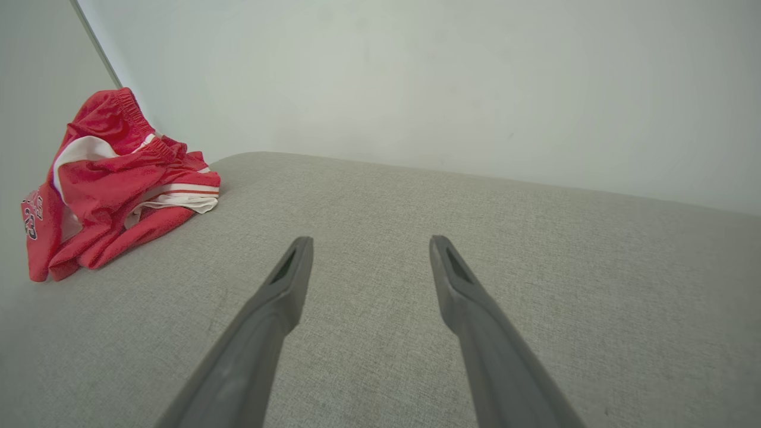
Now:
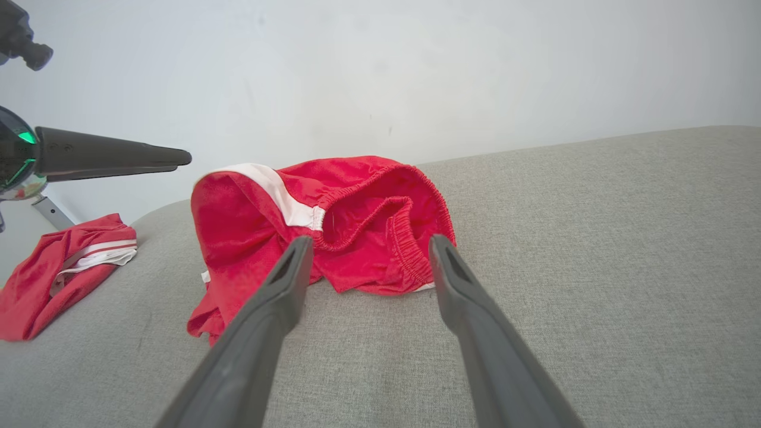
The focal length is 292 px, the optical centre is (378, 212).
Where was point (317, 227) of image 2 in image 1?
hidden
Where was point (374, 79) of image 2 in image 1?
[516, 68]
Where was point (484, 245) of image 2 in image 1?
[679, 353]
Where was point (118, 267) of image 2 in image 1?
[196, 214]
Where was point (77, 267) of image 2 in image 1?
[156, 202]
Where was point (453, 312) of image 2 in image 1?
on the gripper
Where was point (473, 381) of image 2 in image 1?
on the gripper
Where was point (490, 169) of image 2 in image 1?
[664, 229]
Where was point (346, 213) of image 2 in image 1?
moved
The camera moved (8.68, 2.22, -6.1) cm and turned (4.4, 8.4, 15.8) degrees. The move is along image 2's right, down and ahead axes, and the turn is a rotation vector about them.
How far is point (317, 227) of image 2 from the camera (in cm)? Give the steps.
In image 1: hidden, so can't triangulate
Estimated depth ≈ 23.5 cm
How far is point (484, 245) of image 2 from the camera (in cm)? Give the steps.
In image 1: (679, 353)
Lens distortion: too large to triangulate
Estimated depth ≈ 25.2 cm
